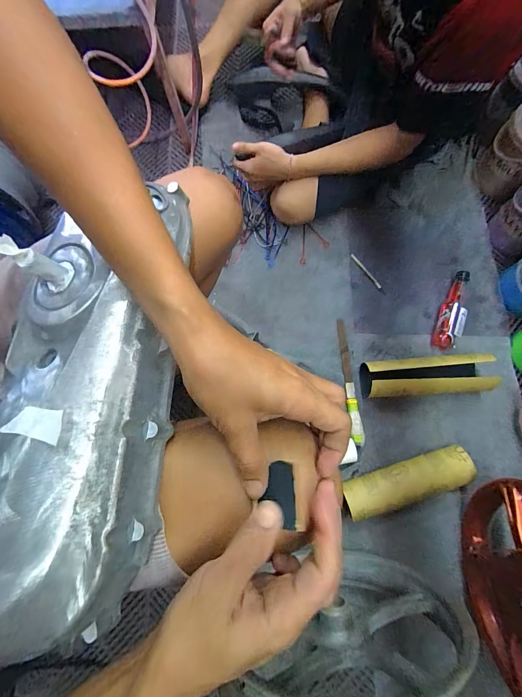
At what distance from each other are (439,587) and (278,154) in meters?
0.88

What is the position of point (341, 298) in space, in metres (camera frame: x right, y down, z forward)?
(0.208, -0.129, 0.800)

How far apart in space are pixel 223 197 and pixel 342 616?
0.61m

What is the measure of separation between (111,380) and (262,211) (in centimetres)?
74.5

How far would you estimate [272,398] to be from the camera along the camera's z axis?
19.8 centimetres

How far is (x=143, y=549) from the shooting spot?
0.750 ft

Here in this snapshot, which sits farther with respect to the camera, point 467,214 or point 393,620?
point 467,214

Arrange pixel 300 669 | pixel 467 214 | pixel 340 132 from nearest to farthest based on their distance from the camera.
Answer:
pixel 300 669 < pixel 340 132 < pixel 467 214

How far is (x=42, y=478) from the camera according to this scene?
7.84 inches

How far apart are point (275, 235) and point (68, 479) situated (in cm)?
75.9

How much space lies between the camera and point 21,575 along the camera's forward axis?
0.19 m

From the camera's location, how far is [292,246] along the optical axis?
824 millimetres

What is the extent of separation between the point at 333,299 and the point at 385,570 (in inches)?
23.32

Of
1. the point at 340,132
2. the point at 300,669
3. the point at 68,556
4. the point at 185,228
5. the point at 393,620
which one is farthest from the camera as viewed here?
the point at 340,132

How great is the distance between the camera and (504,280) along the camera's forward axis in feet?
2.47

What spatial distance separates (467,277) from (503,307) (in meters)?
0.12

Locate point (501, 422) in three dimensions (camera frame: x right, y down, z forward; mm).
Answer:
(563, 172, 728)

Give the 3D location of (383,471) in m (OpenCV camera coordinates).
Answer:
(0.263, 0.265, 0.672)

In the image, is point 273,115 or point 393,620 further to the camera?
point 273,115

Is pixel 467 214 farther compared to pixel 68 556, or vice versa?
pixel 467 214

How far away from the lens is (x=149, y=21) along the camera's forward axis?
58.7 cm

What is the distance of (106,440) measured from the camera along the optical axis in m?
0.21

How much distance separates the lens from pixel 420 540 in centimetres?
66.6
